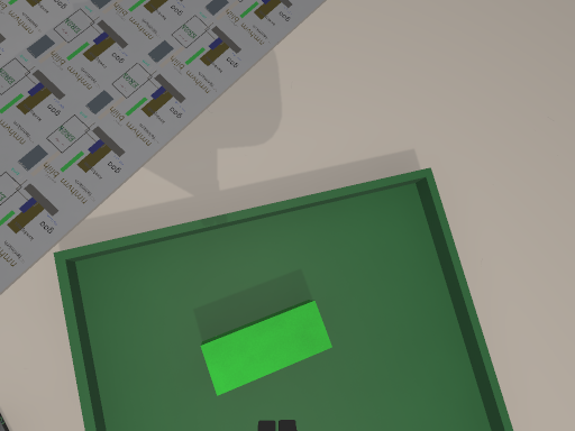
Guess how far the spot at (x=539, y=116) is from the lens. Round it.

33 centimetres

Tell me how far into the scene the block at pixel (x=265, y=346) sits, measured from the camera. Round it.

25 centimetres

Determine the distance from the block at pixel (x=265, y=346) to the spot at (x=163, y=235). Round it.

9 centimetres

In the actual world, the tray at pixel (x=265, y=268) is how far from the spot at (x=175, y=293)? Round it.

6 centimetres

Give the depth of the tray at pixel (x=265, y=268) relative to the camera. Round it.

28 centimetres

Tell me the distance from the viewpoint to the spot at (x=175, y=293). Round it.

27 centimetres

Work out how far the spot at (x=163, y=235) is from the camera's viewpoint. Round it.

26 centimetres

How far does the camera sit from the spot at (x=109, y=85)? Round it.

93 centimetres

